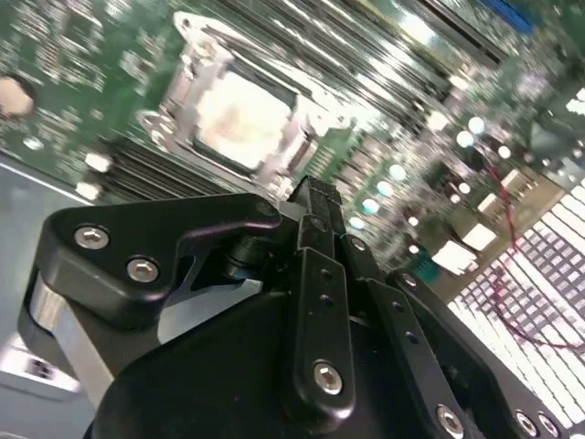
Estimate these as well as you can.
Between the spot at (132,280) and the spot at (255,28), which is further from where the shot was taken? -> The spot at (255,28) is further.
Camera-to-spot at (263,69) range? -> Its depth is about 19.0cm.
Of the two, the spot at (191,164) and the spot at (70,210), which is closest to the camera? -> Should be the spot at (70,210).
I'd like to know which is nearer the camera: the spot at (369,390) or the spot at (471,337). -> That would be the spot at (369,390).
